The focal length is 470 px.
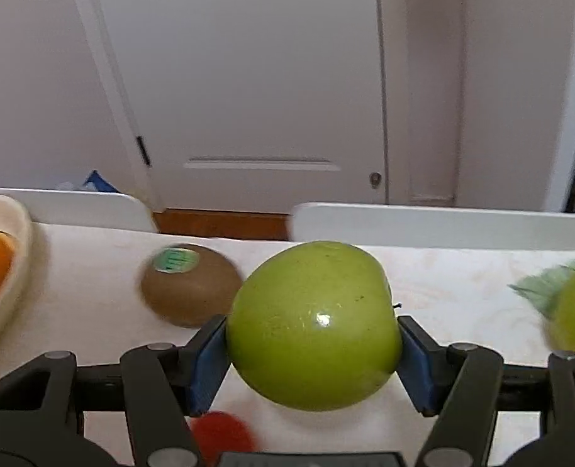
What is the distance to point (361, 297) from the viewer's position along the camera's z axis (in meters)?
0.11

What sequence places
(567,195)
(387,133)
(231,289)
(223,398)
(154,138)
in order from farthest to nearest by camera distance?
(154,138) > (387,133) > (567,195) > (231,289) > (223,398)

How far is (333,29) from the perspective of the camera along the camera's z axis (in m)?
1.01

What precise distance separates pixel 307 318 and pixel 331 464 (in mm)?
52

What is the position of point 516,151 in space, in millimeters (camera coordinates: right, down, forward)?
(228, -81, 423)

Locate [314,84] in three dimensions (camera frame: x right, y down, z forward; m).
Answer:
(0.065, -0.371, 1.126)

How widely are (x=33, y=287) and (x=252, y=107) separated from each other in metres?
0.99

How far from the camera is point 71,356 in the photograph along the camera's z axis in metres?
0.09

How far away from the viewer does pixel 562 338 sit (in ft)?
0.65

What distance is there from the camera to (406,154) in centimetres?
120.3

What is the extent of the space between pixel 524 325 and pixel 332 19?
943mm

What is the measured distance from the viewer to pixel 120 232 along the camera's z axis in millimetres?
327

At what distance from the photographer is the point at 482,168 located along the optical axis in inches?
27.23

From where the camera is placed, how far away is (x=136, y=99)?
1.28m

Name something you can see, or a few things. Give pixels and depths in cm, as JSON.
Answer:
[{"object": "big green apple", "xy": [316, 323], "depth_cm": 10.8}]

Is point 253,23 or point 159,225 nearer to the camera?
point 253,23

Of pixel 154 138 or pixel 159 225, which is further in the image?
pixel 159 225

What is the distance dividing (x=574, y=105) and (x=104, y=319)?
331mm
